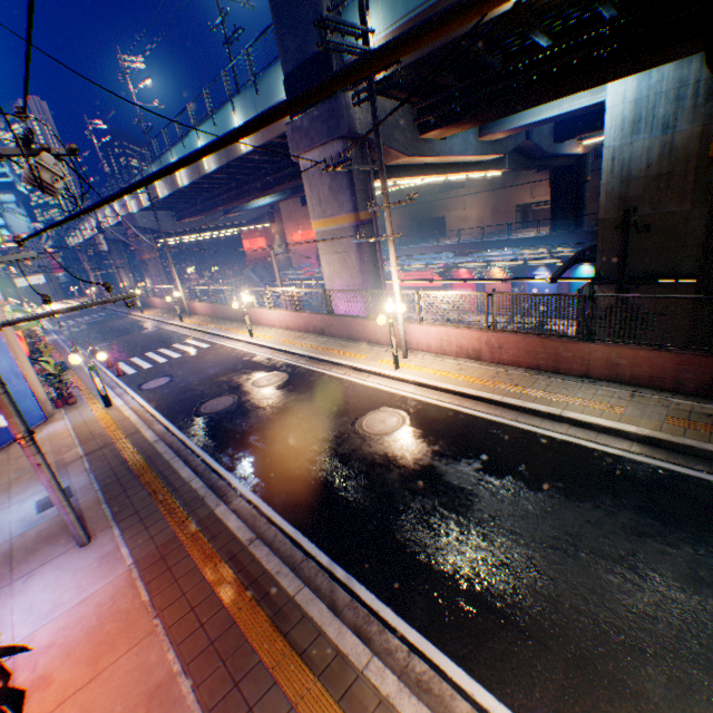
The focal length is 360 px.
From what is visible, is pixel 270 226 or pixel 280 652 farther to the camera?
pixel 270 226

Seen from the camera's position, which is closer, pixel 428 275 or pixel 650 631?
pixel 650 631

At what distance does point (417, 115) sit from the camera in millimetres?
15836

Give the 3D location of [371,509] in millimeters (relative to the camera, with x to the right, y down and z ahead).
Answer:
(279, 2842, 6613)

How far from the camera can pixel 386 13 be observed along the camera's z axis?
1179cm

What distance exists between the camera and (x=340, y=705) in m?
3.82

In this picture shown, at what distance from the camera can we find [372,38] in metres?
12.4

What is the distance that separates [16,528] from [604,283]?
15526mm

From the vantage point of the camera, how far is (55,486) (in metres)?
6.21

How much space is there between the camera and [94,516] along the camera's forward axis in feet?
24.3

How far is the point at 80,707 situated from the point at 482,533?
18.6 ft

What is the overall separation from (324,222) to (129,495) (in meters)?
13.0

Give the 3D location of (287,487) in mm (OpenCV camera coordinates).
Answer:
(-1456, 2783, 7578)

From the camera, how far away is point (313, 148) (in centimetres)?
1519

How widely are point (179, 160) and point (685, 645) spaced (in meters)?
6.50

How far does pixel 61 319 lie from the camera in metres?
42.5

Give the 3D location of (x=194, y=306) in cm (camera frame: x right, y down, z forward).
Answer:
(-1268, -388, 2789)

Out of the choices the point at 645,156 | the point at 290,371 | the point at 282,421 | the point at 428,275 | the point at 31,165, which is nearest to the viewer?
the point at 31,165

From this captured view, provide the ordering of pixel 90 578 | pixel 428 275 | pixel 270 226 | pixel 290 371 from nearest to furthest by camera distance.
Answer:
pixel 90 578 → pixel 290 371 → pixel 428 275 → pixel 270 226

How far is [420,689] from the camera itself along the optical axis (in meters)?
4.00

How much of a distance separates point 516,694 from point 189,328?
81.8ft

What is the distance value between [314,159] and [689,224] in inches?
628
